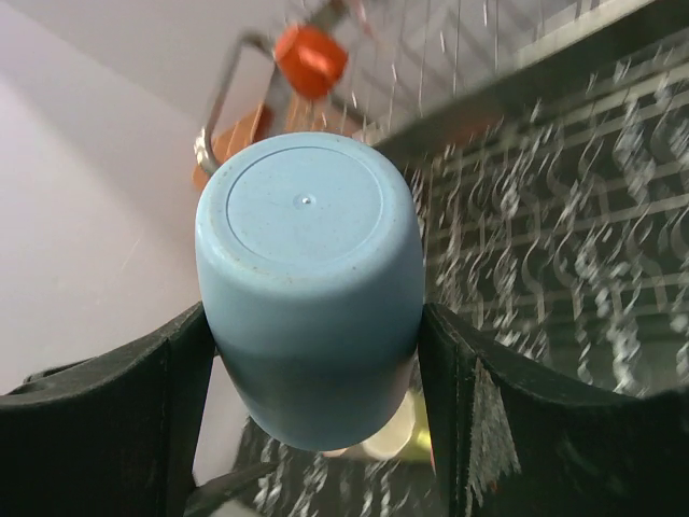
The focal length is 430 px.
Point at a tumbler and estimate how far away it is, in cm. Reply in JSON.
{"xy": [310, 280], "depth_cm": 9.5}
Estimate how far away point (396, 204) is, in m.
0.107
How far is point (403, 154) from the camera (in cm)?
83.0
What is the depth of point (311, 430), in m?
0.130
